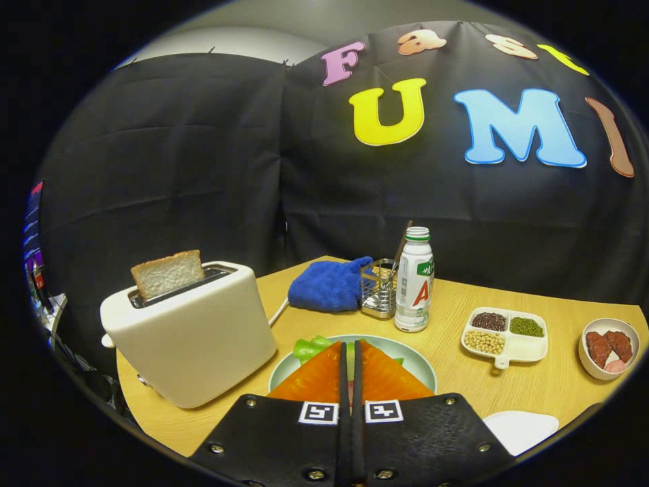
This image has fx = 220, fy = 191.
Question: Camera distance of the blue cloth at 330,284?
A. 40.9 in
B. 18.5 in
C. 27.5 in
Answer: B.

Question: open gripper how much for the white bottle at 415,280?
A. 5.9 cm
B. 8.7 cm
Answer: A.

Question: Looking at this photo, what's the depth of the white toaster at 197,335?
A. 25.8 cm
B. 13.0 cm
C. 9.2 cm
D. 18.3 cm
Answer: D.

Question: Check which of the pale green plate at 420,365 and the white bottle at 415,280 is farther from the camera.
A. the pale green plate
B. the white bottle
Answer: B.

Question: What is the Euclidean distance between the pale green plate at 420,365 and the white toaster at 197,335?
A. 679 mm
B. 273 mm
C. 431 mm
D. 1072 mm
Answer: B.

